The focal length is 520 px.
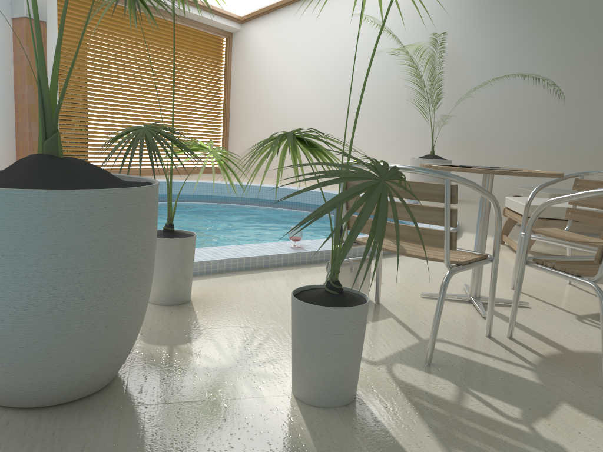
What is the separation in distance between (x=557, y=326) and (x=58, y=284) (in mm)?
2191

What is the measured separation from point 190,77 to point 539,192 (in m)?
7.50

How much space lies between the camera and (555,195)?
529 centimetres

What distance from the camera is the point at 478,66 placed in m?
8.73

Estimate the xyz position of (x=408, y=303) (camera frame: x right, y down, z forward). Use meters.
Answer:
(0.56, 0.40, 2.72)

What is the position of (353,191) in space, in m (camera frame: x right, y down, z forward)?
(0.12, -0.08, 1.23)

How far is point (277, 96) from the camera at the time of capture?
1080cm

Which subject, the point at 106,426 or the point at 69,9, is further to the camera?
the point at 69,9

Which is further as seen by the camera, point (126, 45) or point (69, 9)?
point (126, 45)

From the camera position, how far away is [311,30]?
10236 millimetres

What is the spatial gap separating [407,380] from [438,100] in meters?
7.28

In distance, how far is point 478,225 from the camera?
108 inches

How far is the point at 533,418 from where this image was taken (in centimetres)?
160

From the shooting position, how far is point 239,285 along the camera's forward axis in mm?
2872

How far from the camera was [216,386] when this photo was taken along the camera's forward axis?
1693 millimetres

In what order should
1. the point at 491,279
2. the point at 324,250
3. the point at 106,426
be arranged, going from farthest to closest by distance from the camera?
the point at 324,250 > the point at 491,279 > the point at 106,426

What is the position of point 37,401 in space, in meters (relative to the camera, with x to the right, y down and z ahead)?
(-0.74, 0.49, 1.47)

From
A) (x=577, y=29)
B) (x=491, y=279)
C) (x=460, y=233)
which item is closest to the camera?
(x=491, y=279)

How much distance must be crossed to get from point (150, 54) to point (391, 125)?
4.64 meters

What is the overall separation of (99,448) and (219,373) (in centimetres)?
52

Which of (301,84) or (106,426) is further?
(301,84)

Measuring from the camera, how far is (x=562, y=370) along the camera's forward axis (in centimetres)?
198

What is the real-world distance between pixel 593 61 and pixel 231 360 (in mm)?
8166
